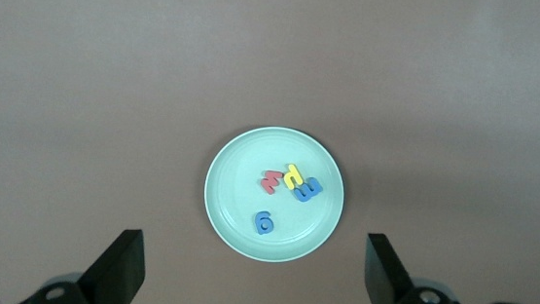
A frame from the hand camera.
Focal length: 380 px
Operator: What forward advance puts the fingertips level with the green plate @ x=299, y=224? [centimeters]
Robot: Around 39.0cm.
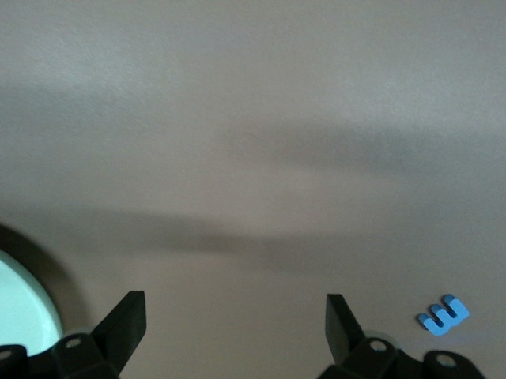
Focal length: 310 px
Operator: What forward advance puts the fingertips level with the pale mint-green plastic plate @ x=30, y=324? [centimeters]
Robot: Around 8.0cm.
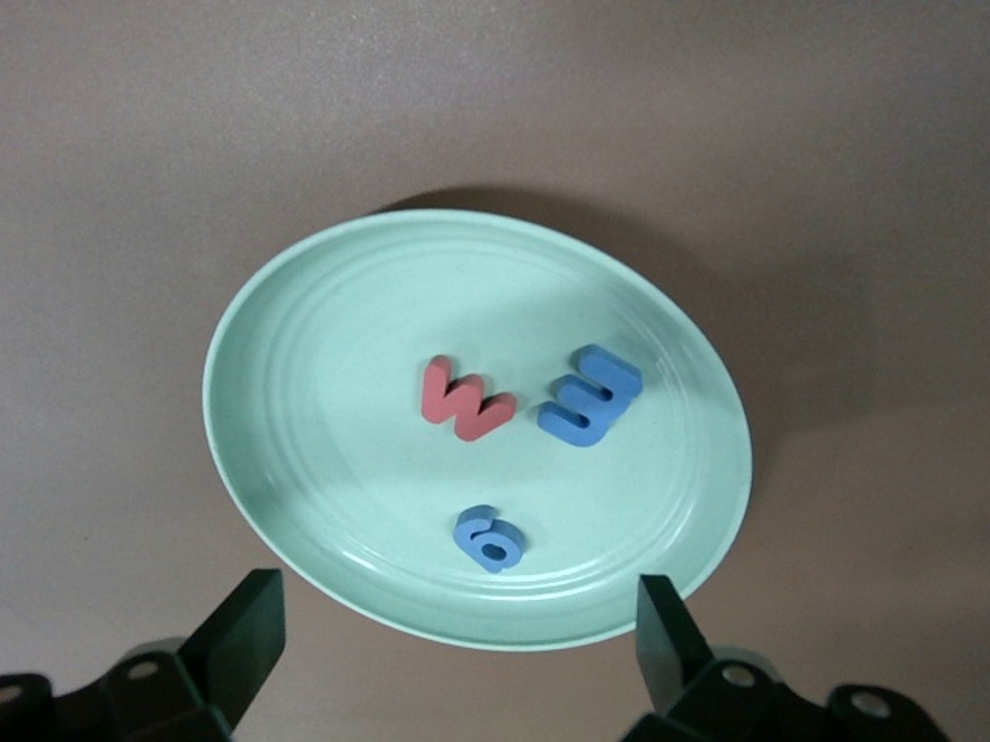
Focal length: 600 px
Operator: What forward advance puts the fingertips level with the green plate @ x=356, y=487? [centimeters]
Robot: Around 10.0cm.
